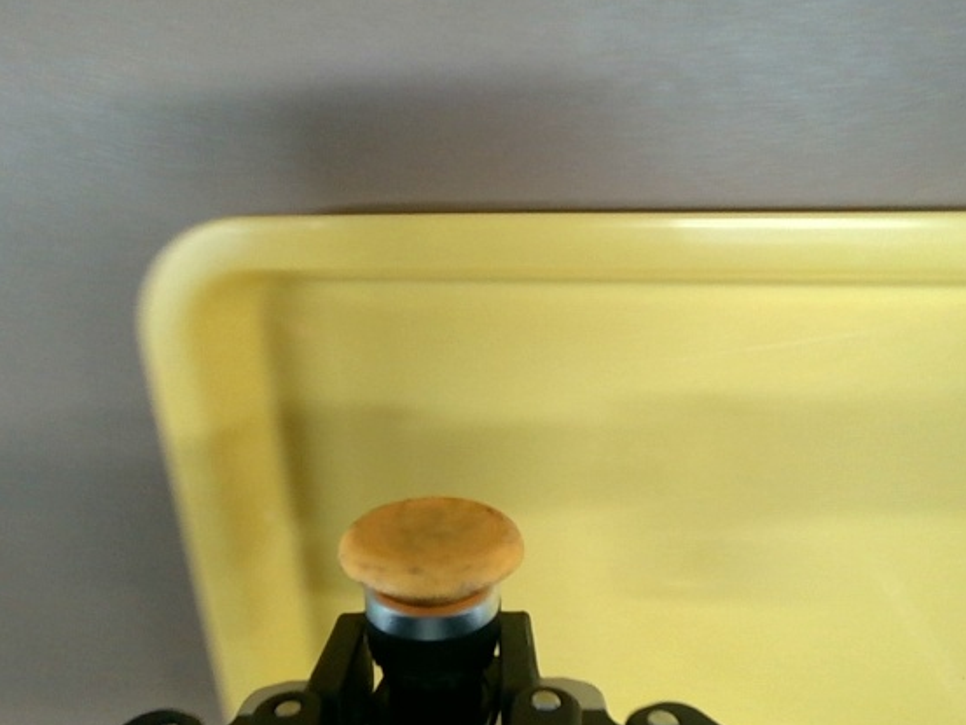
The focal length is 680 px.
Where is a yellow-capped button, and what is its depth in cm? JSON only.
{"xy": [430, 584], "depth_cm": 12.6}
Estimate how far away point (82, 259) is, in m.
0.219
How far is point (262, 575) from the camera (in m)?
0.249
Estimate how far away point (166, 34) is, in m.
0.188
